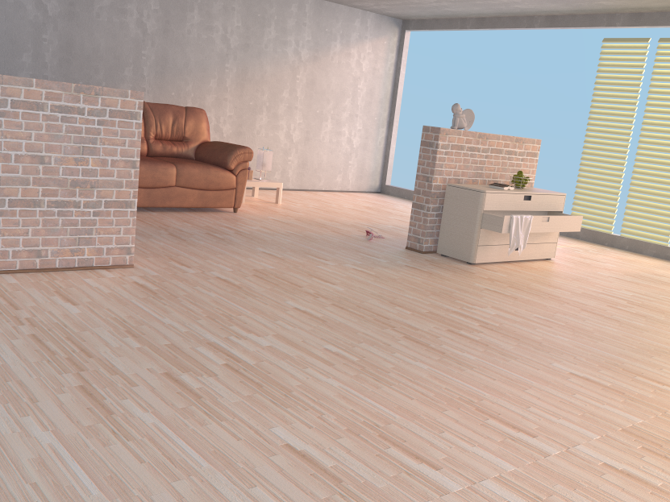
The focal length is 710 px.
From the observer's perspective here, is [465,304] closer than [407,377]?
No

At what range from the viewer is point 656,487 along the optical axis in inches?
90.7

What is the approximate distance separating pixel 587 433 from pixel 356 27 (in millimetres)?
7936

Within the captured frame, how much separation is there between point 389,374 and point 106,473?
137cm

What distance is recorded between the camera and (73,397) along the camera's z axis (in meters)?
2.48

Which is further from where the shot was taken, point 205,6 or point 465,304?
point 205,6

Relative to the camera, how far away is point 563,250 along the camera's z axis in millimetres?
7157

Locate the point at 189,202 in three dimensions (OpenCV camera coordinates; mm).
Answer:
(-1352, -450, 6690)

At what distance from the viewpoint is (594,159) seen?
7958 millimetres

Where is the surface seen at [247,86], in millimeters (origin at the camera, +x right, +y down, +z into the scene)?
(-1067, -2016, 8812)

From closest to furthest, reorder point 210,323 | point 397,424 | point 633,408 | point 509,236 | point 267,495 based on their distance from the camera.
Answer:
point 267,495 → point 397,424 → point 633,408 → point 210,323 → point 509,236

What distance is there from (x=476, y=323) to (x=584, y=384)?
0.91 meters

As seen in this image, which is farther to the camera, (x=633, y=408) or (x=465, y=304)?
(x=465, y=304)

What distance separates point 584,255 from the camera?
696 cm

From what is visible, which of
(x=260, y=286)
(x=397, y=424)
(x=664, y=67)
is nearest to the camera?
(x=397, y=424)

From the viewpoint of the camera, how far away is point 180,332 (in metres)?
3.29

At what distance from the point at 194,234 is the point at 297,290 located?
1704 millimetres

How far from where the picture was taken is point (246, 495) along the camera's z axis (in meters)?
1.98

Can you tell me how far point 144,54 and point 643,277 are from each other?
5609 mm

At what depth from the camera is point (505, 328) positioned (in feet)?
13.1

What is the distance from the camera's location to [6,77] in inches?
147

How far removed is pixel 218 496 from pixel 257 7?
7.63 m

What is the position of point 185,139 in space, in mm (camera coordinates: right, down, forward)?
(-1515, -1130, 7302)
